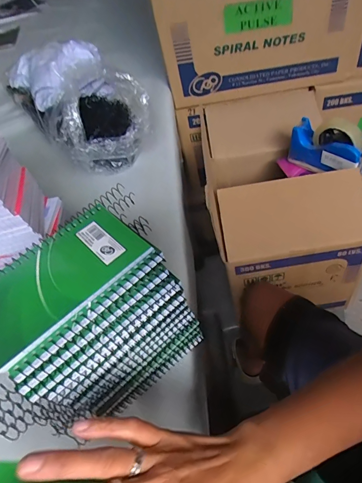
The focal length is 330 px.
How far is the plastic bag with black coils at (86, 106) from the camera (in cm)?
61.9
